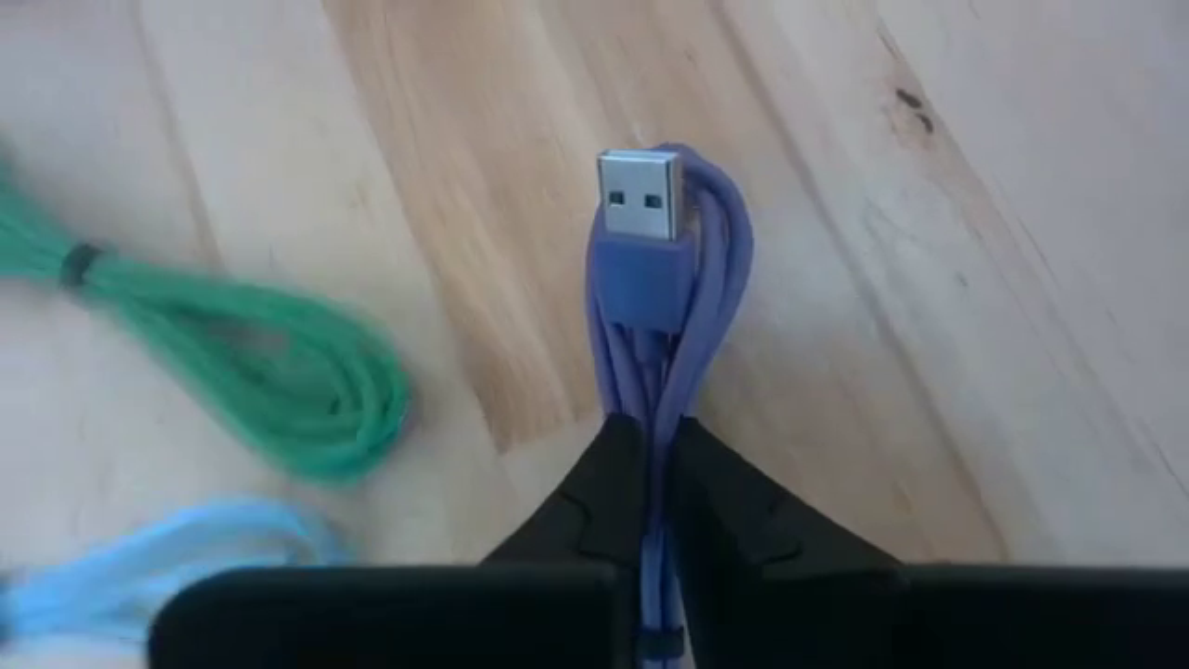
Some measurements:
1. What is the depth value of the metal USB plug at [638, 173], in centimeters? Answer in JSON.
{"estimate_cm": 9.5}
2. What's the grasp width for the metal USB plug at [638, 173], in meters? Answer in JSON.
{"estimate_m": 0.013}
